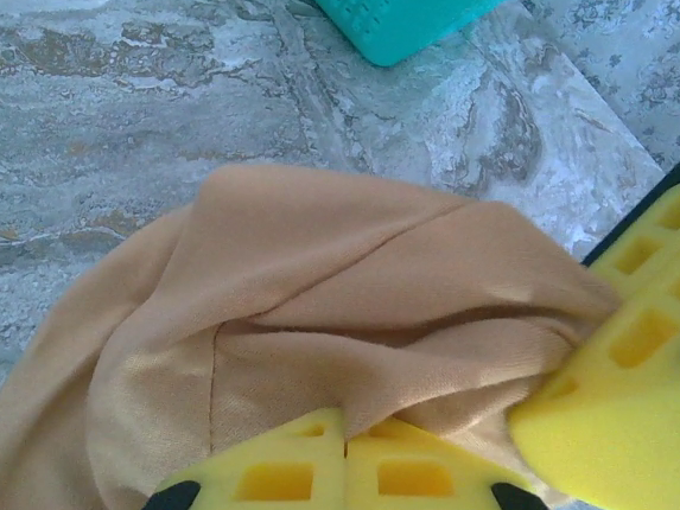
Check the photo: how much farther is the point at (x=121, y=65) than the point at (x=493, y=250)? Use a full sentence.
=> In this image, the point at (x=121, y=65) is behind the point at (x=493, y=250) by roughly 5.7 inches.
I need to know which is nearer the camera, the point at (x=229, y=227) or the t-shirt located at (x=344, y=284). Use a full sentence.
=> Looking at the point at (x=229, y=227) and the t-shirt located at (x=344, y=284), the camera sits closer to the t-shirt located at (x=344, y=284).
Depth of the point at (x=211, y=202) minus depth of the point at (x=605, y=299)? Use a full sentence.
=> From the viewpoint, the point at (x=211, y=202) is farther than the point at (x=605, y=299) by approximately 1.6 inches.
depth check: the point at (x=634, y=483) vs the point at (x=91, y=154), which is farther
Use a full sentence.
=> Between the point at (x=634, y=483) and the point at (x=91, y=154), the greater distance from the camera belongs to the point at (x=91, y=154).
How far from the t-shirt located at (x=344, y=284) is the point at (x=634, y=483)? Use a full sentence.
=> Between the point at (x=634, y=483) and the t-shirt located at (x=344, y=284), the distance is 2.2 inches.
